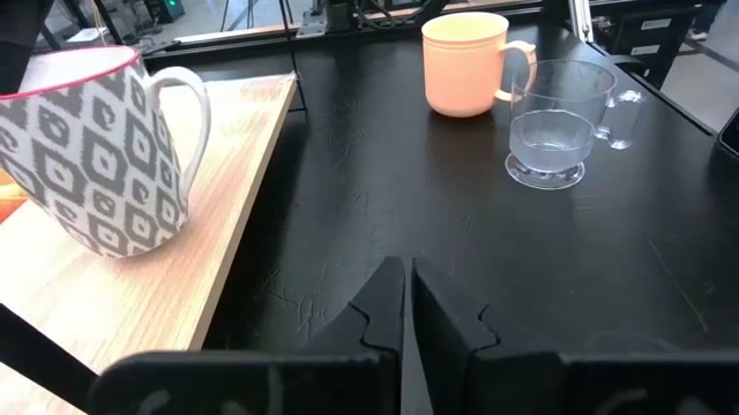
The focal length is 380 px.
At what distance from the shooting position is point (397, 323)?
67 millimetres

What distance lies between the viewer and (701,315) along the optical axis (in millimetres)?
210

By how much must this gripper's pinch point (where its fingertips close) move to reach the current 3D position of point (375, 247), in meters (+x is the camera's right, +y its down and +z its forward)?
(-0.008, 0.007, 0.161)

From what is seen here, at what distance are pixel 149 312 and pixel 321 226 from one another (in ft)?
0.42

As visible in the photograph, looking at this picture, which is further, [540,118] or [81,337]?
[540,118]

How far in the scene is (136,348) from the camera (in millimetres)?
191

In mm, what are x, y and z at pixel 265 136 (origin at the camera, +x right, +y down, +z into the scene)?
(-94, -66, 329)

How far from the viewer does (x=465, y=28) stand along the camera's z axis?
36.8cm

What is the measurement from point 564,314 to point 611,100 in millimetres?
151

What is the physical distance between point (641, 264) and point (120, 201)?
1.025 feet

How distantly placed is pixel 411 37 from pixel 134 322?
0.53 metres

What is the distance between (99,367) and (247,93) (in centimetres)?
29.3

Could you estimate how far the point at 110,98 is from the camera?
0.18 metres

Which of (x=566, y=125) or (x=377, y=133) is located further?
(x=377, y=133)

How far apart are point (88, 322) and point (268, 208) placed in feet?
0.47

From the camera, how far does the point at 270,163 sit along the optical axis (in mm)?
363

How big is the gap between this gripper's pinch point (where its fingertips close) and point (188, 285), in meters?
0.16

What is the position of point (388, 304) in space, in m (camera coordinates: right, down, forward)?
(0.003, 0.018, 0.074)

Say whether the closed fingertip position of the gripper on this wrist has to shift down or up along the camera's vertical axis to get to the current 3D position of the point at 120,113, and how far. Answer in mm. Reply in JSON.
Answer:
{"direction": "up", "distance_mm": 67}

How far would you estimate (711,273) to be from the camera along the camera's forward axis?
0.23 metres

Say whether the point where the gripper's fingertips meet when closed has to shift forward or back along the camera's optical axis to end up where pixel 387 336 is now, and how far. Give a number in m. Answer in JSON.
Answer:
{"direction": "back", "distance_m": 0.047}

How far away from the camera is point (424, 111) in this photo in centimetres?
40.3

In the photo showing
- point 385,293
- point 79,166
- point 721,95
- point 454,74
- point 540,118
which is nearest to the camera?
point 385,293

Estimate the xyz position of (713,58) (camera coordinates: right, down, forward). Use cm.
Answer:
(164.3, -74.2, 179.0)

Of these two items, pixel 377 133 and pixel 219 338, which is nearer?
pixel 219 338

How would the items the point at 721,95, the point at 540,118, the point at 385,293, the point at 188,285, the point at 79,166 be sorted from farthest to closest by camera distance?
1. the point at 721,95
2. the point at 540,118
3. the point at 188,285
4. the point at 79,166
5. the point at 385,293

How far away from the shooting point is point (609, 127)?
0.29 m
